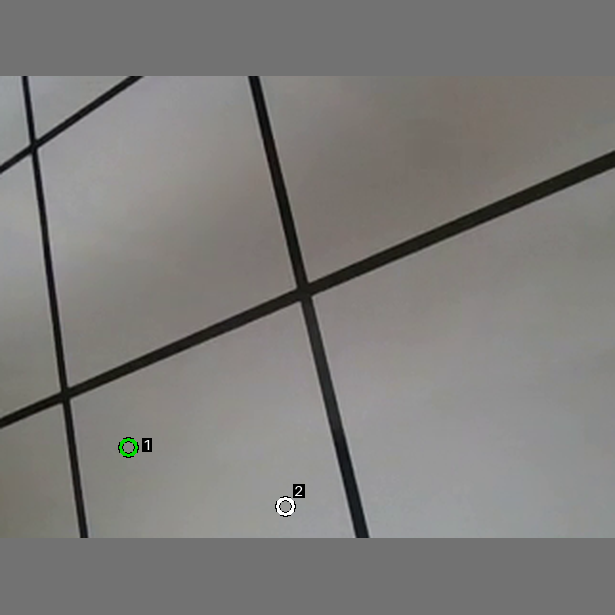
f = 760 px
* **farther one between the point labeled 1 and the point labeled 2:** point labeled 1
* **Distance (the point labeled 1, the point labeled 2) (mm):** 61
